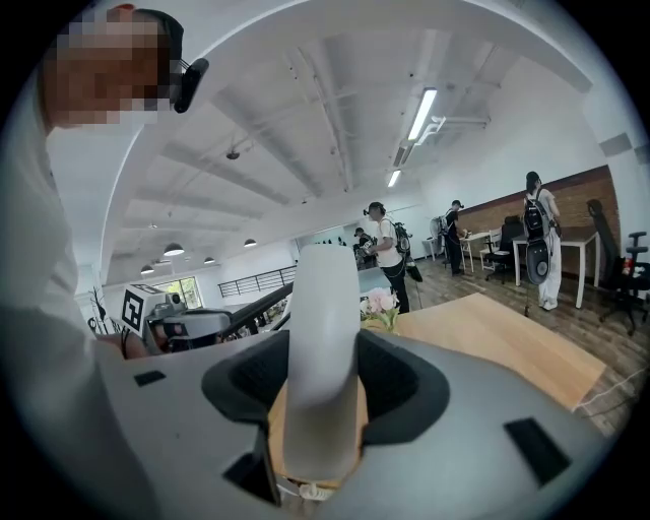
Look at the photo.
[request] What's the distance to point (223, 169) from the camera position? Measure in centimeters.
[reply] 305.8 centimeters
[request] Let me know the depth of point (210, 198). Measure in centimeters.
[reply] 398.0 centimeters
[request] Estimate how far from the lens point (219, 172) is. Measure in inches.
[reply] 117.6 inches
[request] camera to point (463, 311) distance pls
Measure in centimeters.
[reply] 60.8 centimeters
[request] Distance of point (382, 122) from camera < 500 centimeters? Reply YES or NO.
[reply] YES
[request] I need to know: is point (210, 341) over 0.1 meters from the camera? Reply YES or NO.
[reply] YES
